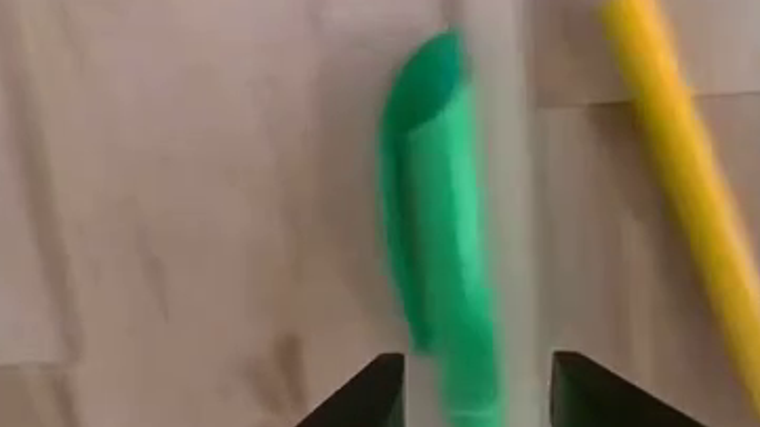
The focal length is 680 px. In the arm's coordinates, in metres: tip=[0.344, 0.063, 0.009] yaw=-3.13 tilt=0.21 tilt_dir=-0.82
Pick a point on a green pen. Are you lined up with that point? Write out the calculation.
Green pen: at (447, 245)
Where the gripper would land: (490, 355)
Offset right in the image ≈ -0.008 m
Offset up in the image ≈ 0.020 m
Image right, in the arm's axes = (cos(yaw), sin(yaw)) = (cos(-3.13), sin(-3.13)) = (-1.000, -0.012)
Image up, in the arm's axes = (-sin(yaw), cos(yaw)) = (0.012, -1.000)
Move = offset right · image right + offset up · image up = -0.008 · (-1.000, -0.012) + 0.020 · (0.012, -1.000) = (0.008, -0.020) m
Target = tip + move = (0.344, 0.063) + (0.008, -0.020) = (0.352, 0.043) m
Length of the move = √(0.008² + (-0.020)²) = 0.022 m
Lined up (within 0.02 m)? 0.022 ≥ 0.02, so no
